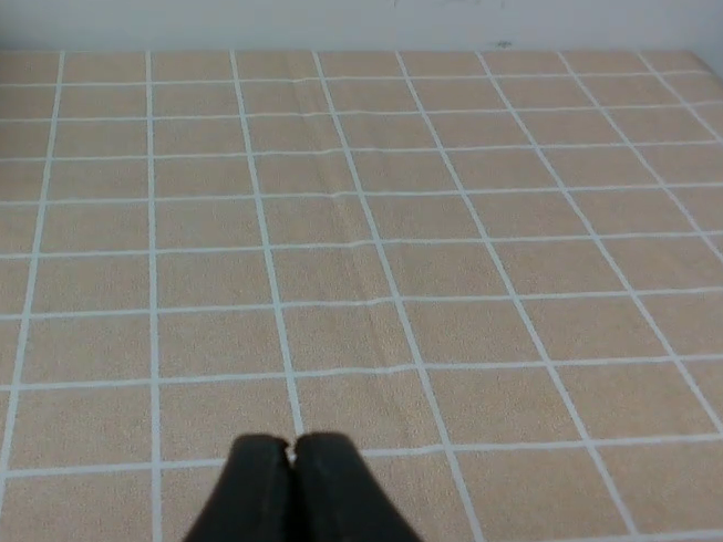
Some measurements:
The spot at (670, 118) vs the spot at (237, 207): is the first one farther from the camera? (Y/N)
Y

Depth reading at the spot at (483, 510)? Tell me briefly.
Around 12.6 inches.

camera to the spot at (134, 351) longer than camera to the spot at (200, 10)? (Y/N)
N

Could you estimate how far the spot at (62, 438) is from the camera? Tell me briefly.
Roughly 12.7 inches.

Can you tell how far the spot at (472, 342) is from the camera? Tell me briefly.
Close to 15.1 inches.

Measure the spot at (237, 207) to the spot at (472, 342), straight line. Tell me briefly.
Roughly 4.9 inches in a straight line.

If you stretched a string from the spot at (200, 10) straight to the spot at (134, 351), how long would it be? Tell me briefly.
About 10.7 inches, straight-line.

How far is it from the spot at (670, 118) over to the spot at (483, 510)? Tell me briefly.
Roughly 12.1 inches.

